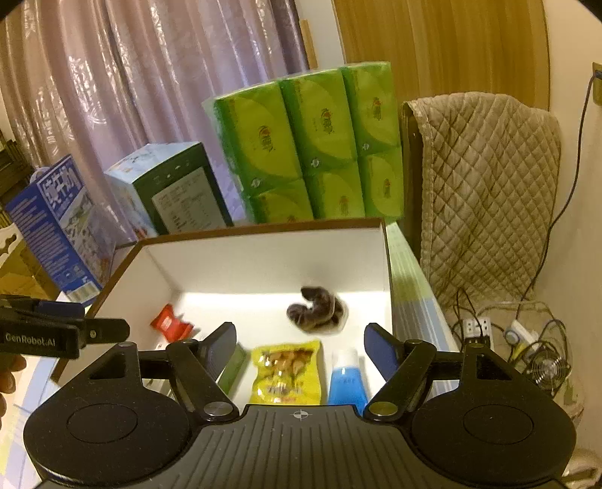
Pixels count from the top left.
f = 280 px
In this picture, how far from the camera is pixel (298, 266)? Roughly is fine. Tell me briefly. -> The camera is 35 centimeters from pixel (298, 266).
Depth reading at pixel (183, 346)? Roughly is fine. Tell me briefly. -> Looks like 9 centimeters.
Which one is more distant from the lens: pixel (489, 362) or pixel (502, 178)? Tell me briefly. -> Looks like pixel (502, 178).
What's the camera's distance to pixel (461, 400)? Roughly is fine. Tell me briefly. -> 5 centimeters or so.
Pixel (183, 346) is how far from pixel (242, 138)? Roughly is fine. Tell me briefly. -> They're about 28 centimeters apart.
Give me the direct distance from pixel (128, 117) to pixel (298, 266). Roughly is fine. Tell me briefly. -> Roughly 130 centimeters.
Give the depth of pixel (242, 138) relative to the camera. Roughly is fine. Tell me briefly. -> 30 centimeters from the camera.
